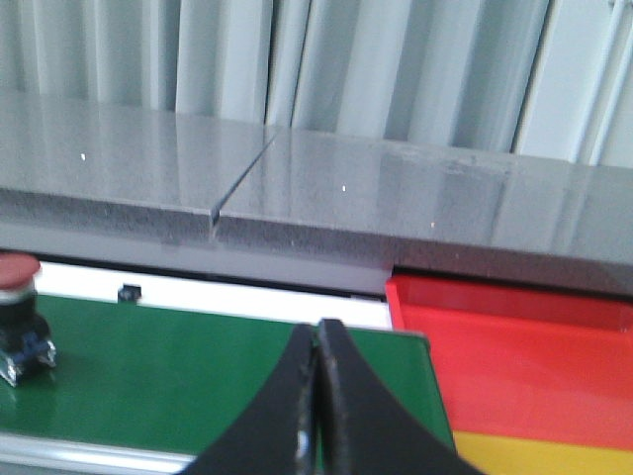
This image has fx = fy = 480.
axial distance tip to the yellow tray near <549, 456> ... 0.176 meters
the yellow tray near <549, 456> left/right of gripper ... Right
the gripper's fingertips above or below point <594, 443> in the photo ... Above
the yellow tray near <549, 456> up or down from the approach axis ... Down
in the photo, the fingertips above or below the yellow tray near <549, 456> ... Above
